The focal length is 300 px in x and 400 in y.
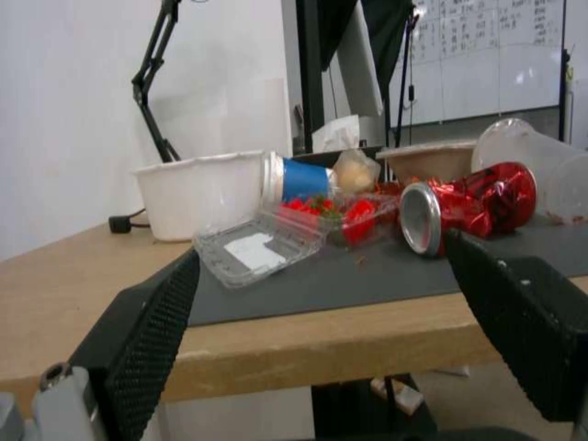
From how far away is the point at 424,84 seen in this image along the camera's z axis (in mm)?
2474

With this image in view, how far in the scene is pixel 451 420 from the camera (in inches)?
44.52

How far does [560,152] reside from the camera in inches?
11.93

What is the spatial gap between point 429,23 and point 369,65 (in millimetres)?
1583

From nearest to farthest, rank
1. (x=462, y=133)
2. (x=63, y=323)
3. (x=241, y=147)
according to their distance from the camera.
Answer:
1. (x=63, y=323)
2. (x=241, y=147)
3. (x=462, y=133)

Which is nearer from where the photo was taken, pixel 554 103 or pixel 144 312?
pixel 144 312

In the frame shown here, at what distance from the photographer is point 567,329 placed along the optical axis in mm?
66

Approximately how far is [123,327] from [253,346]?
101 mm

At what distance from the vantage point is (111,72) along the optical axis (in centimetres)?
77.2

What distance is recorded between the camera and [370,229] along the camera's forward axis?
315 millimetres

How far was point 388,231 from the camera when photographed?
1.089 feet

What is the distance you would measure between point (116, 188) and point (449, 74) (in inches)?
100.95

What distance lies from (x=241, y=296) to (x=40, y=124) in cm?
88.1

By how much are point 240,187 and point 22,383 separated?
31.6 centimetres

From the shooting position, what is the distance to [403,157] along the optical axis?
482 millimetres

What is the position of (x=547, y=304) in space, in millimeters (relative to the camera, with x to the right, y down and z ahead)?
(60, 14, 71)

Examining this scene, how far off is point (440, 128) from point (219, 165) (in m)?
2.901

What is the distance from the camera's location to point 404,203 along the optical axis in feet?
0.933

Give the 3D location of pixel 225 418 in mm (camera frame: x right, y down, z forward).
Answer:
(-218, 441, 917)

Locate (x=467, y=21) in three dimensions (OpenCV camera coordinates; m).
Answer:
(1.384, -1.248, 2.397)

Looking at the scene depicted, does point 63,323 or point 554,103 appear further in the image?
point 554,103

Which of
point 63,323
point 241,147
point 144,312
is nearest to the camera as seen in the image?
point 144,312

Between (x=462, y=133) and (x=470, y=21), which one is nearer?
(x=470, y=21)
